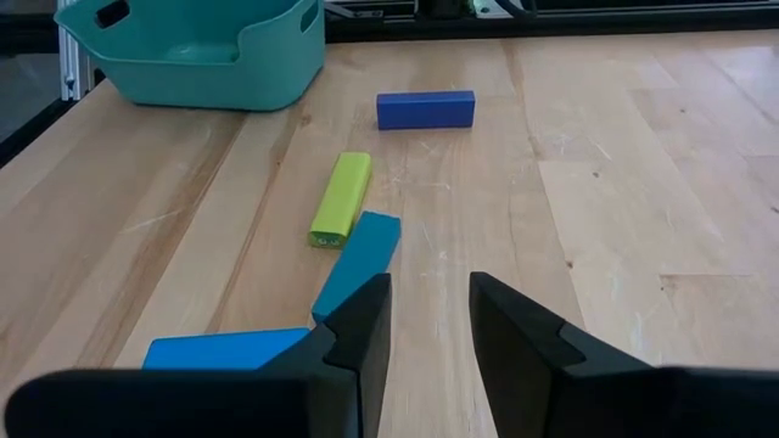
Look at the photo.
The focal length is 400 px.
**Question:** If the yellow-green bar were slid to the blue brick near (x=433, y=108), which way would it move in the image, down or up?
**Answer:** up

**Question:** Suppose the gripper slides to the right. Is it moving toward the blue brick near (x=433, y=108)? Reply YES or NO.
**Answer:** YES

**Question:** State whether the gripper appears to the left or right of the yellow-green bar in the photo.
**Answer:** right

